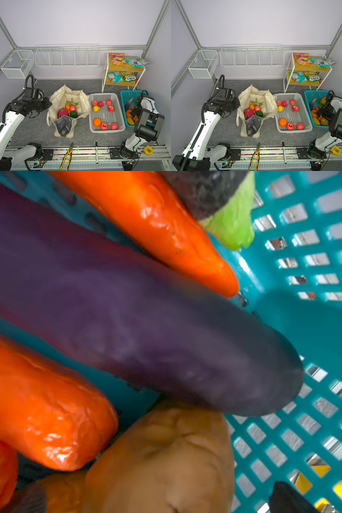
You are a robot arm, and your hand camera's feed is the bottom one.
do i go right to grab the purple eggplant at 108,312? nope
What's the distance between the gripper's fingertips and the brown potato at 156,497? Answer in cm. roughly 2.4 cm
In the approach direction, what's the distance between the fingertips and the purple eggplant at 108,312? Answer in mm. roughly 8 mm
